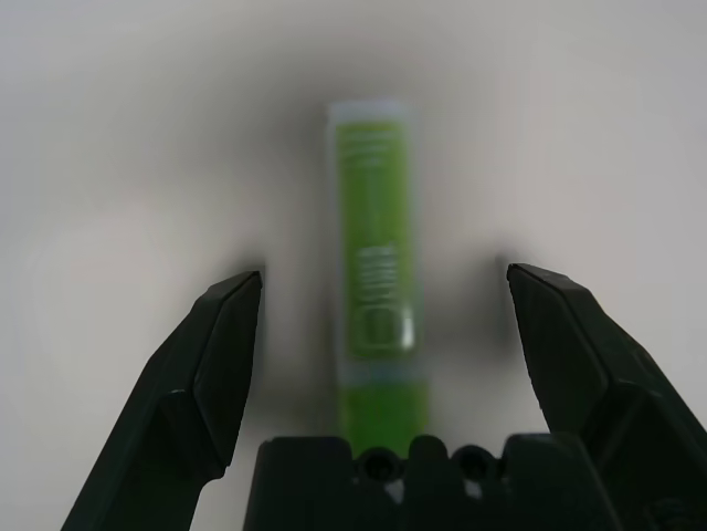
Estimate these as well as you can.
At what distance from the camera does pixel [526, 336] appear? A rough figure will do.

around 0.11m

Say whether pixel [674, 424] sits closer to the lens than pixel [159, 222] does. Answer yes or no.

yes

How much distance separates the camera from pixel [639, 427]? A rough figure will do.

around 0.07m

How far is pixel [461, 83] located from pixel [526, 336]? A rough figure will do.

around 0.07m

Tell me the distance between the camera and pixel [465, 239]. A rough figure will do.

around 0.12m

